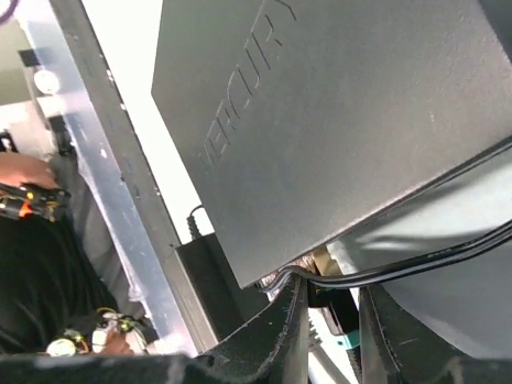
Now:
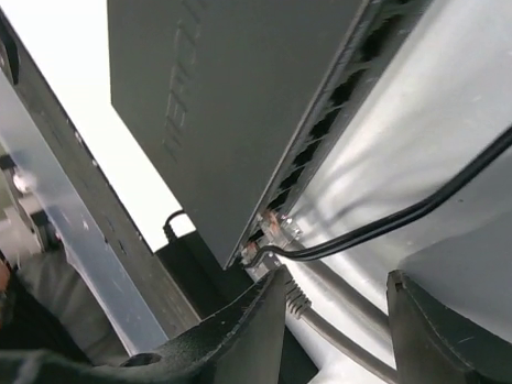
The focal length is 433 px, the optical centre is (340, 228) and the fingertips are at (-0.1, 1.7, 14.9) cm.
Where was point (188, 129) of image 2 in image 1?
[228, 160]
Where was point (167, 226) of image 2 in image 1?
[191, 217]
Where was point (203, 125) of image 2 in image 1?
[245, 171]
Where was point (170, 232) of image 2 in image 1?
[192, 225]
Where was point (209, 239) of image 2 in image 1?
[230, 256]
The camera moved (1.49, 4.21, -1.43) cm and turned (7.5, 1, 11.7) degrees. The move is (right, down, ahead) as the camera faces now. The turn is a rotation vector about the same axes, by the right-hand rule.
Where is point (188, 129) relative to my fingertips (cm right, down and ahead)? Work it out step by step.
In image 1: (228, 160)
Lens distortion: small
With the camera's turn undone = (228, 160) rotated by (-7.5, -1, -11.7) degrees = (215, 241)
Parallax in y = 241 - 129 = 112 px
Pixels from centre = 241 - 228 = 13 px
Depth = (focal length * move down - pixels from centre * move ahead) / parallax = (433 * 4.21 - 13 * (-1.43)) / 112 = (1822.93 - (-18.59)) / 112 = 1841.52 / 112 = 16.4 cm
Right of the camera = (x - centre x) * depth / focal length = (188 - 340) * 16.4 / 433 = -5.8 cm
Down from the camera = (y - centre y) * depth / focal length = (129 - 228) * 16.4 / 433 = -3.7 cm
Offset = (right, down, depth) - fingertips = (-5.8, -3.7, 16.4) - (-0.1, 1.7, 14.9) = (-5.7, -5.4, 1.5) cm
Between the fingers? no
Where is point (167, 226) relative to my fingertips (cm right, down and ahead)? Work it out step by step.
In image 1: (191, 217)
Lens distortion: small
With the camera's turn undone = (191, 217) rotated by (-7.5, -1, -11.7) degrees = (188, 305)
Parallax in y = 305 - 226 = 79 px
Pixels from centre = 305 - 228 = 77 px
Depth = (focal length * move down - pixels from centre * move ahead) / parallax = (433 * 4.21 - 77 * (-1.43)) / 79 = (1822.93 - (-110.11)) / 79 = 1933.04 / 79 = 24.5 cm
Right of the camera = (x - centre x) * depth / focal length = (167 - 340) * 24.5 / 433 = -9.8 cm
Down from the camera = (y - centre y) * depth / focal length = (226 - 228) * 24.5 / 433 = -0.1 cm
Offset = (right, down, depth) - fingertips = (-9.8, -0.1, 24.5) - (-0.1, 1.7, 14.9) = (-9.7, -1.8, 9.6) cm
Between the fingers? no
